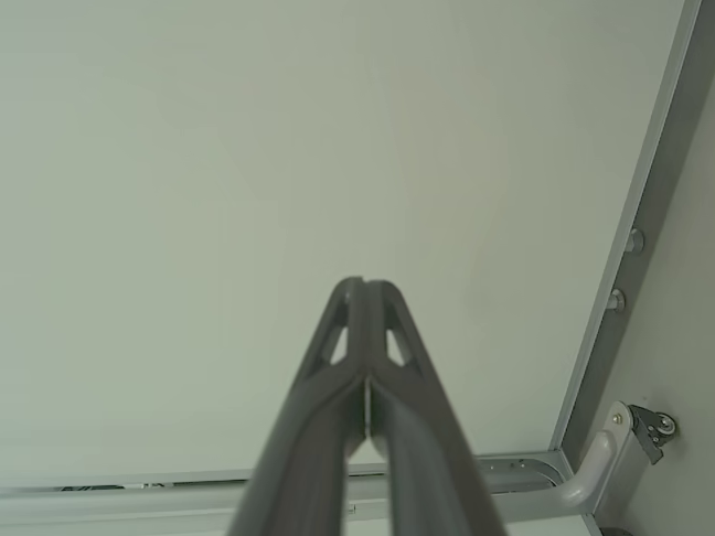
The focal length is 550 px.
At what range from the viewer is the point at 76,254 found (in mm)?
665

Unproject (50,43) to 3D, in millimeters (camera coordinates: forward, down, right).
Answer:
(542, -234, -320)

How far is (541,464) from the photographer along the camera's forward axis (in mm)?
944

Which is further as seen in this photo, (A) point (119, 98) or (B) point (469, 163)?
(B) point (469, 163)

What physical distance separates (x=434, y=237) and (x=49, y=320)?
0.523 m

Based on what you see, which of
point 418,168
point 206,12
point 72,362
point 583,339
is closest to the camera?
point 206,12

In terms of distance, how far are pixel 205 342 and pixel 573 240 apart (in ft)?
1.724

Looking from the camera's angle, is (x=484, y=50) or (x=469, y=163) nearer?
(x=484, y=50)

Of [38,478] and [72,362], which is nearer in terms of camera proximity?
[72,362]

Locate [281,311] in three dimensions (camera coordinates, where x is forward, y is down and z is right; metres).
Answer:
(0.749, 0.060, -0.104)

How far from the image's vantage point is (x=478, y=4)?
56.7 cm

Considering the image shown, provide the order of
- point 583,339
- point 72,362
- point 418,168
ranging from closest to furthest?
point 418,168 < point 72,362 < point 583,339

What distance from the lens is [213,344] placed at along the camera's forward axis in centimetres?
76.2

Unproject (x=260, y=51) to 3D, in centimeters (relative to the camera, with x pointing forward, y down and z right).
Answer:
(57.4, -23.5, -10.4)

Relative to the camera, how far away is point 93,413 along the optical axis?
80.2cm

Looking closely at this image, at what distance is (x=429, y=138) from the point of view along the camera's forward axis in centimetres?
64.1

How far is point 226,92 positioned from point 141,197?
0.167 m

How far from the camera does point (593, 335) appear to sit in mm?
827

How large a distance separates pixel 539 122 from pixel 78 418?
0.769 metres

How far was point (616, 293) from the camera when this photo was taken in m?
0.843

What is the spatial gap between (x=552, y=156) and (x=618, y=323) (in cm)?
35.1

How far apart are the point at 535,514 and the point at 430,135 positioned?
582 millimetres

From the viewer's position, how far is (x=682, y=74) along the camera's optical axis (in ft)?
2.263
